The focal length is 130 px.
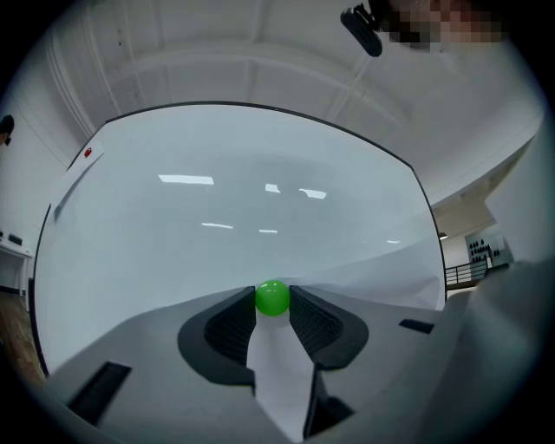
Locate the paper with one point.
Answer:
(277,374)

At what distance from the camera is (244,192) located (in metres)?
0.166

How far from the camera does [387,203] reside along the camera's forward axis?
0.748ft

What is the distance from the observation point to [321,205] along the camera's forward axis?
0.608 feet

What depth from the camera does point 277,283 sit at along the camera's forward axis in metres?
0.107

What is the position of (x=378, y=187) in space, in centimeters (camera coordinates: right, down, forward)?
(21.9, -7.5, 23.8)

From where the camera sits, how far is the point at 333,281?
14.9 cm

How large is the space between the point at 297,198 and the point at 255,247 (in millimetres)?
90

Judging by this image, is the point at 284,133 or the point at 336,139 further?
the point at 336,139

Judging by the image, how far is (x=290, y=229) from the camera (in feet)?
0.532

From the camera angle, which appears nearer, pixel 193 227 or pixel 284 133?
pixel 193 227

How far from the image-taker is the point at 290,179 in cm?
19.0

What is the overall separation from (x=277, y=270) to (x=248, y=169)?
0.474ft

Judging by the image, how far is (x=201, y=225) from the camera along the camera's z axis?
5.53 inches

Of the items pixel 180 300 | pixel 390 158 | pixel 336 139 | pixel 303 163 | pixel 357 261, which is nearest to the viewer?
pixel 180 300

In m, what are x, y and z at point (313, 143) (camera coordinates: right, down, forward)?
(0.073, -0.160, 0.238)

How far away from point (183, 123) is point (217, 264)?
11.35 inches

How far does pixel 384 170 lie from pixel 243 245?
38.4cm
